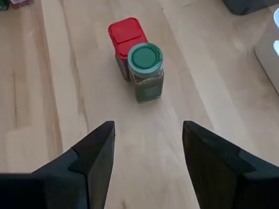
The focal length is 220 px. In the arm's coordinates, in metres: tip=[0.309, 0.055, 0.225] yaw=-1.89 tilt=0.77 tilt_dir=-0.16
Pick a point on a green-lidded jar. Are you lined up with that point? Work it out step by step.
Green-lidded jar: at (146, 64)
Going straight down, the gripper lands at: (158, 163)
Error right in the image ≈ -0.007 m
Error up in the image ≈ 0.108 m
Image right, in the arm's axes = (cos(yaw), sin(yaw)) = (cos(-1.89), sin(-1.89)) = (-0.314, -0.949)
Image up, in the arm's axes = (-sin(yaw), cos(yaw)) = (0.949, -0.314)
Move = error right × image right + error up × image up = -0.007 × (-0.314, -0.949) + 0.108 × (0.949, -0.314) = (0.105, -0.027) m
Target = tip + move = (0.309, 0.055) + (0.105, -0.027) = (0.414, 0.028) m
Distance to move = √(0.105² + (-0.027)²) = 0.108 m
Lined up (within 0.02 m)? 0.108 ≥ 0.02, so no
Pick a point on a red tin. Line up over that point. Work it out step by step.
Red tin: at (128, 37)
Going straight down, the gripper lands at: (158, 163)
Error right in the image ≈ -0.033 m
Error up in the image ≈ 0.168 m
Image right, in the arm's axes = (cos(yaw), sin(yaw)) = (cos(-1.89), sin(-1.89)) = (-0.314, -0.949)
Image up, in the arm's axes = (-sin(yaw), cos(yaw)) = (0.949, -0.314)
Move = error right × image right + error up × image up = -0.033 × (-0.314, -0.949) + 0.168 × (0.949, -0.314) = (0.170, -0.021) m
Target = tip + move = (0.309, 0.055) + (0.170, -0.021) = (0.479, 0.034) m
Distance to move = √(0.170² + (-0.021)²) = 0.171 m
Lined up to begin with (within 0.02 m)? 0.171 ≥ 0.02, so no
